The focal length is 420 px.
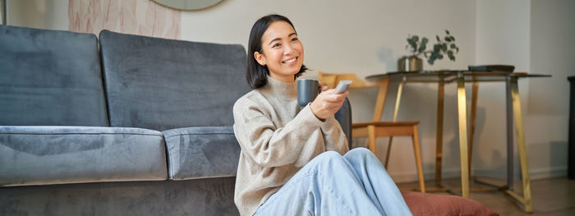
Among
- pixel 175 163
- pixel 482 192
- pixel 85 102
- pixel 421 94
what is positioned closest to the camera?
pixel 175 163

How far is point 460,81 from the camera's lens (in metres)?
2.20

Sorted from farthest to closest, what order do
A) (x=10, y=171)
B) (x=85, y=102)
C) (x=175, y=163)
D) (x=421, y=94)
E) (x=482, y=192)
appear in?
(x=421, y=94) > (x=482, y=192) > (x=85, y=102) > (x=175, y=163) > (x=10, y=171)

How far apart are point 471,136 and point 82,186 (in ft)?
8.46

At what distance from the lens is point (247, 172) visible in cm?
113

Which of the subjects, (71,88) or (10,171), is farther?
(71,88)

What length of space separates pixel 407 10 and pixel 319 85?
2.03 meters

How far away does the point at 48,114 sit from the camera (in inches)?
62.1

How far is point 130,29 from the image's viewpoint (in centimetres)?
221

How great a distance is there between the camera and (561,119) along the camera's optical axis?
3223mm

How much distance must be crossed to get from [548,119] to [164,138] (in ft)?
9.82

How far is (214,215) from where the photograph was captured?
1.42 m

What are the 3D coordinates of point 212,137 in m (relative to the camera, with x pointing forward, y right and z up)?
(1.38, -0.25, -0.10)

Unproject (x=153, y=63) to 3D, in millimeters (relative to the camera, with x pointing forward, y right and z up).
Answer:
(1878, -608, 201)

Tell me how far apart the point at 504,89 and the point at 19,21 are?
3.14 m

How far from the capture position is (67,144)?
3.89 ft

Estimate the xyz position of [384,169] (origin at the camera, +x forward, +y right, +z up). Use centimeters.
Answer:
(94, 22, -14)

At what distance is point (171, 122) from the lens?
1.78 metres

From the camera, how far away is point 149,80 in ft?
6.01

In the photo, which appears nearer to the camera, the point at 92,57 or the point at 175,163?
the point at 175,163

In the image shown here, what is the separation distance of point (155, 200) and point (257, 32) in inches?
25.1

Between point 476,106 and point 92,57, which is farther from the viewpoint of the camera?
point 476,106

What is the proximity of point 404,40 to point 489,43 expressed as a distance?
741mm
